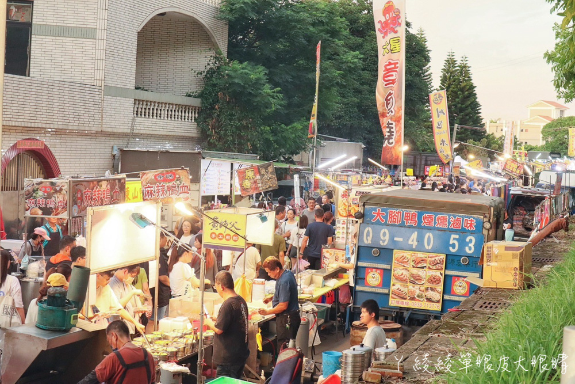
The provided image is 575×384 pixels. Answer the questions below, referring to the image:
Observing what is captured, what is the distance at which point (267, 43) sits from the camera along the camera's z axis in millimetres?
30266

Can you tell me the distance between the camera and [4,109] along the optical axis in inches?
653

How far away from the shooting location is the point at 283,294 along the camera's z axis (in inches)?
366

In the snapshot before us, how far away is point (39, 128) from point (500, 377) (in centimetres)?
1683

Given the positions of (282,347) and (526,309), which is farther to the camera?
(282,347)

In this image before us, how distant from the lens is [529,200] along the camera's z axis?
80.5 ft

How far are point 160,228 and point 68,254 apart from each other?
1856 mm

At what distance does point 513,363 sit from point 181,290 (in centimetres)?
714

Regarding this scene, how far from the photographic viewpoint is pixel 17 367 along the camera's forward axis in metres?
7.01

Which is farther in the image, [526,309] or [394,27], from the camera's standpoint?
[394,27]

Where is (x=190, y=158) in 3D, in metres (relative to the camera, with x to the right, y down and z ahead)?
(-3.08, -1.05, 20.38)

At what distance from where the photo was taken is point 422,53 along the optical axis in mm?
50406

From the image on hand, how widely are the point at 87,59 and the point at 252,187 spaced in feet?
26.9

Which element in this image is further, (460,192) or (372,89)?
(372,89)

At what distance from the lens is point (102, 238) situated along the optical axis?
26.7ft

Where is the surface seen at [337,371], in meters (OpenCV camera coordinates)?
(0.50, 1.80, 6.49)

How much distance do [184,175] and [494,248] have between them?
23.4 ft

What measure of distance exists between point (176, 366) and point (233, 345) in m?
0.73

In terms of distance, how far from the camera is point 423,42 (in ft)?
169

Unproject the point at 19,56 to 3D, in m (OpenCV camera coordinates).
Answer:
(-8.36, -4.24, 20.12)

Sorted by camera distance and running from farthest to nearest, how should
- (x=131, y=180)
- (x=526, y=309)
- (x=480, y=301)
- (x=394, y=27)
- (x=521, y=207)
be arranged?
(x=521, y=207)
(x=394, y=27)
(x=131, y=180)
(x=480, y=301)
(x=526, y=309)

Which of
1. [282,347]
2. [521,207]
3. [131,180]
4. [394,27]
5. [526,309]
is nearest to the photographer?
[526,309]

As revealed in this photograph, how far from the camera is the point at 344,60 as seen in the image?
3475 cm
